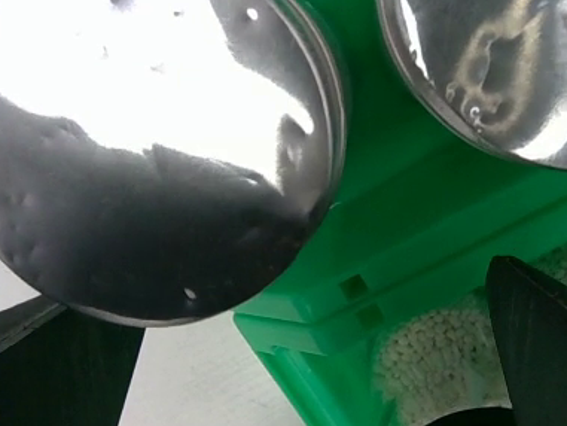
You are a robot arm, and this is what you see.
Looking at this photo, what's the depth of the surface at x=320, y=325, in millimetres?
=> About 166 mm.
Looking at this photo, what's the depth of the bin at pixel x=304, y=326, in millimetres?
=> About 169 mm.
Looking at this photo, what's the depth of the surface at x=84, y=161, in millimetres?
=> About 82 mm.
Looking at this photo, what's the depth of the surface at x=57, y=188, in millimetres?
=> About 84 mm.
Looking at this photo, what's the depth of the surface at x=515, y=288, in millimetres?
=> About 123 mm.
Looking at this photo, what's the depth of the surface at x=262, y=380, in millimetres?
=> About 262 mm.
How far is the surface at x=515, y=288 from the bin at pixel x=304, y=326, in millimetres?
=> About 66 mm.
